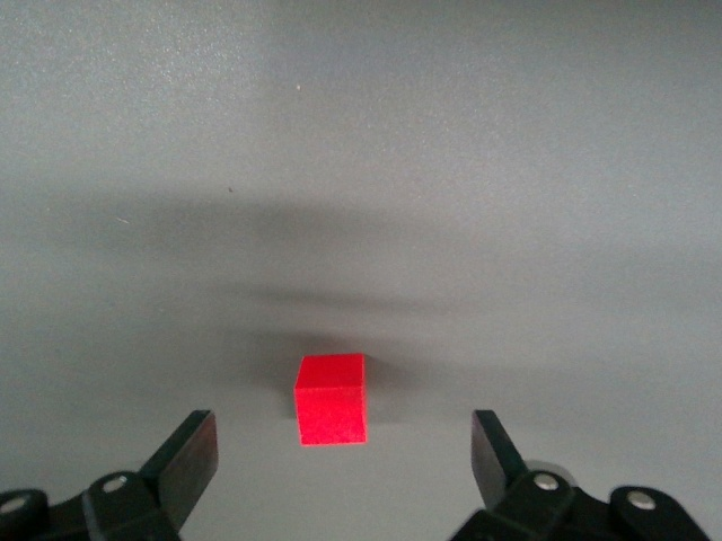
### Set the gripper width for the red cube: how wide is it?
That'd be about 3.5cm.

